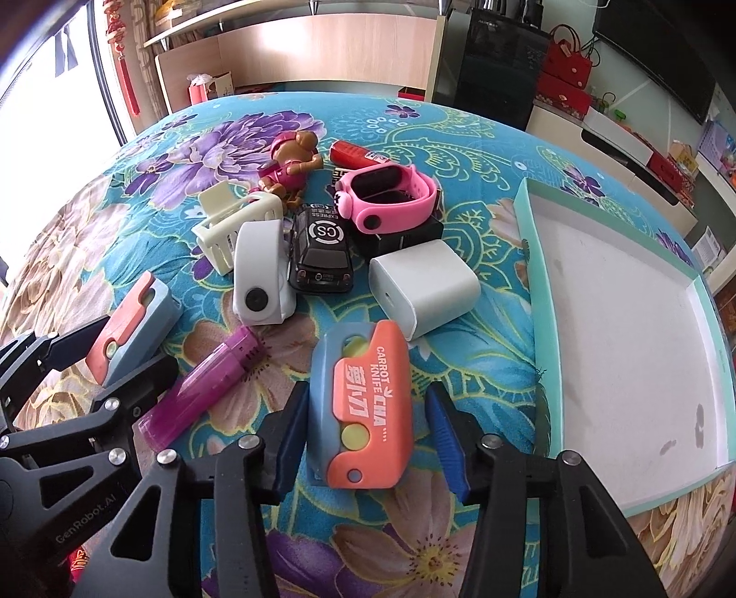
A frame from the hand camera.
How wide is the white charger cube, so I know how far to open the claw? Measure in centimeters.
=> 4.9 centimetres
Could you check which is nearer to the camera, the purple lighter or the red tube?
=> The purple lighter
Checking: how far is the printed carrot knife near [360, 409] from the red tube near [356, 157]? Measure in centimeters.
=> 19.2 centimetres
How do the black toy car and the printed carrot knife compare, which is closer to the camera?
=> The printed carrot knife
